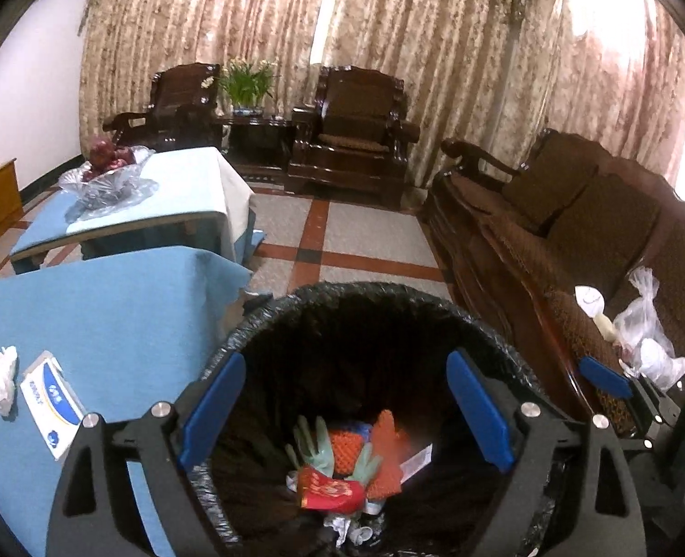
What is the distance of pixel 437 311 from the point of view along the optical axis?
1.026ft

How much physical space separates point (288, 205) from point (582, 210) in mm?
1699

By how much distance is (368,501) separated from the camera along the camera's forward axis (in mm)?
302

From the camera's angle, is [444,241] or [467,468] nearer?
[467,468]

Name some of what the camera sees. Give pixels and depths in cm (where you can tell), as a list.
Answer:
- red packet [328,493]: 26.4 cm
- bench [116,309]: 26.1 cm
- bin [368,326]: 32.7 cm
- green glove [324,458]: 34.6 cm
- crumpled tissue [2,380]
- sofa [573,235]: 98.5 cm

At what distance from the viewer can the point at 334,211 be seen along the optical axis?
5.693 ft

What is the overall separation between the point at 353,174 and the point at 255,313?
1690 millimetres

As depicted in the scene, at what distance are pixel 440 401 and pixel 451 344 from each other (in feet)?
0.280

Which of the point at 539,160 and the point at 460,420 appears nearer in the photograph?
the point at 460,420

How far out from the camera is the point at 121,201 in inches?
18.51

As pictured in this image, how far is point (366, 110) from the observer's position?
2016 millimetres

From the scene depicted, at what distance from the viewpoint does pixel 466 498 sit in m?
0.220

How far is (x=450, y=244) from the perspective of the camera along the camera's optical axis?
1.307 metres

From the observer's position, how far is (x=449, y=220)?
1.368 m

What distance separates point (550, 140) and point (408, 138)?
99.3 centimetres

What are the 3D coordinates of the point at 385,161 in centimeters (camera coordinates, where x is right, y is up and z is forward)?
(28.4, 77.5, 172.9)

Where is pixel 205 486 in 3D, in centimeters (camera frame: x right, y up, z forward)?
(-9.2, -13.9, 13.3)

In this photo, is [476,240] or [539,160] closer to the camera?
[476,240]
